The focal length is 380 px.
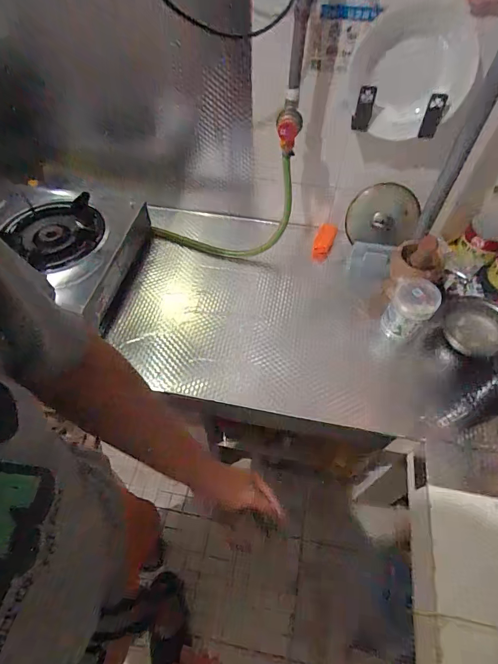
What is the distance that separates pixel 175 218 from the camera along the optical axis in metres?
1.027

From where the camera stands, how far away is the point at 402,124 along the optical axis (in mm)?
707

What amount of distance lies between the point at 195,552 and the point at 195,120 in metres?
1.252

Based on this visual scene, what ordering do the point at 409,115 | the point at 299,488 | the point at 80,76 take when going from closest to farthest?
the point at 409,115 < the point at 80,76 < the point at 299,488

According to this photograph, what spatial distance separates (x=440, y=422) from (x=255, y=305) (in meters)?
0.467

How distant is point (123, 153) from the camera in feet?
3.209

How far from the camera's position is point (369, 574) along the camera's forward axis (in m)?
1.078

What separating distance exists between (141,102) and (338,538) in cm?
128.3

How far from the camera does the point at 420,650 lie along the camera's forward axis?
532 millimetres

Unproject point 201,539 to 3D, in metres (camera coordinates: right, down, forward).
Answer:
(-0.157, 0.681, 1.249)

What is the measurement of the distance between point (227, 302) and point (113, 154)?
0.501m

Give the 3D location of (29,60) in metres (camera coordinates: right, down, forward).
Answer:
(-0.493, -0.608, 0.851)

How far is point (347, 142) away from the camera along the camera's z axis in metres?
0.779

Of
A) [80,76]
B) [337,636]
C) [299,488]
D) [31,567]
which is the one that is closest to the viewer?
[31,567]

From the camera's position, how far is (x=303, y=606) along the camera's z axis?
1110 mm

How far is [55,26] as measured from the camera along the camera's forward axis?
77.0 centimetres

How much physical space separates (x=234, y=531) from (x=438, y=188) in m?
1.148

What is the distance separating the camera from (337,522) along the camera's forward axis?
116.8cm

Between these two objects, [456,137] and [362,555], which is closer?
[456,137]

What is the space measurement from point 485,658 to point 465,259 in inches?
28.39

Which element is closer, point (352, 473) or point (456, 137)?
point (456, 137)

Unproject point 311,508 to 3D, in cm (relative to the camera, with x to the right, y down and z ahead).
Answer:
(19.9, 56.3, 121.3)

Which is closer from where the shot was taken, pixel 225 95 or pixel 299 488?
pixel 225 95
